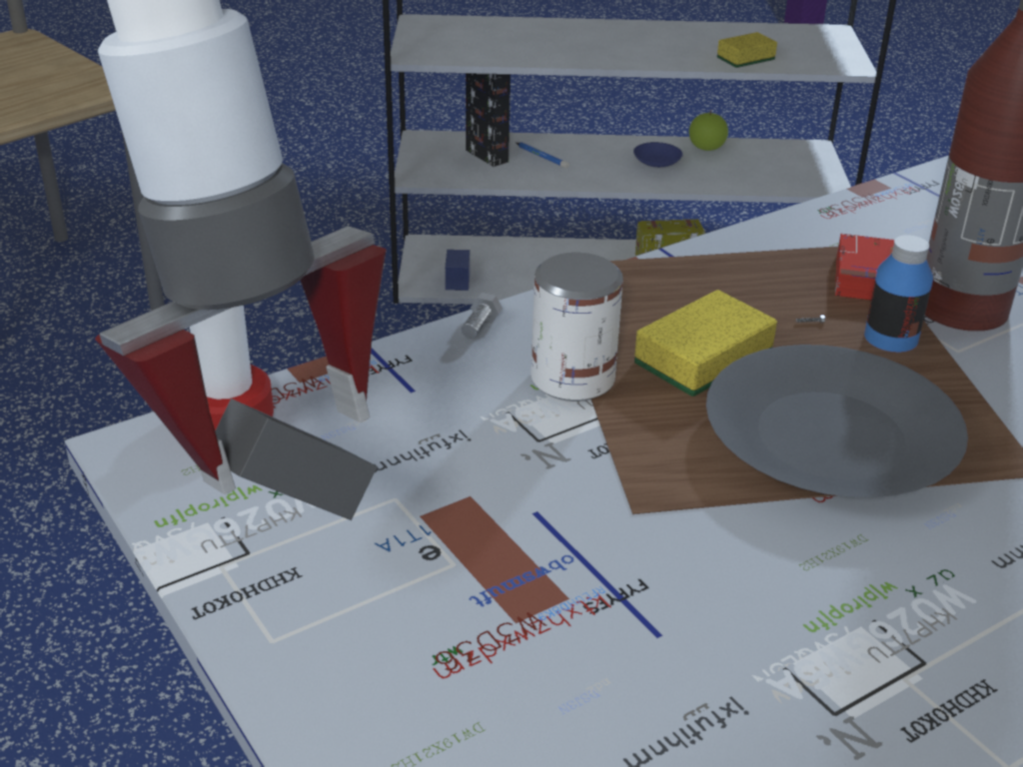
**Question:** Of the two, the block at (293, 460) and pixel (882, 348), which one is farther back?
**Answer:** pixel (882, 348)

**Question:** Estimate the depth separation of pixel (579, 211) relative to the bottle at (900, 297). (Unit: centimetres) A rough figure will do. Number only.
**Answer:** 182

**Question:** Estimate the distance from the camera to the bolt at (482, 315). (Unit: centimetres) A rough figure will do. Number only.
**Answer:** 123

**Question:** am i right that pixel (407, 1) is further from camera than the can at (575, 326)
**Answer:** Yes

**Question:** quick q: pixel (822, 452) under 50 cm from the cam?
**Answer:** No

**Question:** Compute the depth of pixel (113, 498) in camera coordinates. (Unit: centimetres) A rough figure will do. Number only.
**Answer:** 103

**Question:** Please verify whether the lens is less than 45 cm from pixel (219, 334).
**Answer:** No

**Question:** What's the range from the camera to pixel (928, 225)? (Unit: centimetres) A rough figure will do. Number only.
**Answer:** 143

